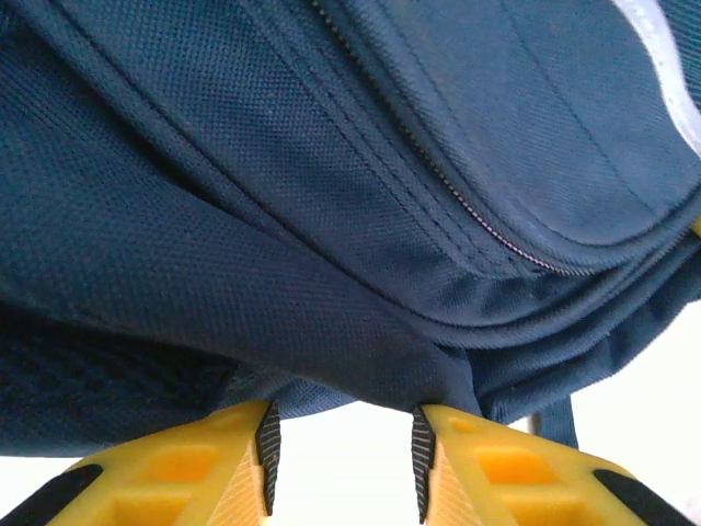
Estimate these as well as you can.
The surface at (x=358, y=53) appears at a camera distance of 8 centimetres.
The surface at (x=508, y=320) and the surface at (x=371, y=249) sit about 5 centimetres from each other.
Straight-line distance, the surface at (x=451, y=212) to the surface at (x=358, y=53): 4 centimetres.
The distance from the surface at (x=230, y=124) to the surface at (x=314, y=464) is 11 centimetres.
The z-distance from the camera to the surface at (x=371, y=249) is 10 centimetres.
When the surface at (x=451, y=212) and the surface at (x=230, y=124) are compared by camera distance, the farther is the surface at (x=451, y=212).
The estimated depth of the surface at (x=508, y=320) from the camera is 12 centimetres.
